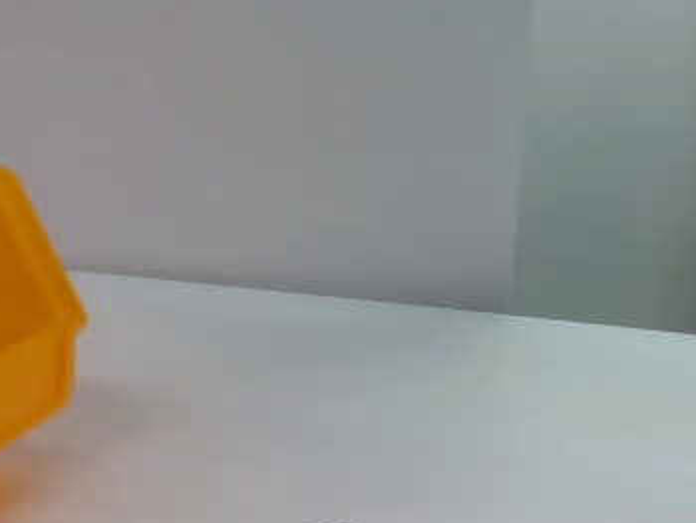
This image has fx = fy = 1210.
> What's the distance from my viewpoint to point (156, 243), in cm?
about 85.1 centimeters
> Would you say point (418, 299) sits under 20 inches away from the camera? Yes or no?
no
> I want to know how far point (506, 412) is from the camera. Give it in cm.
about 60.1 centimeters
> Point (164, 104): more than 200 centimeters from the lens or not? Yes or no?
no
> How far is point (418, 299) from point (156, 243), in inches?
about 7.4 inches
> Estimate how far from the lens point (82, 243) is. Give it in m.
about 0.861 meters
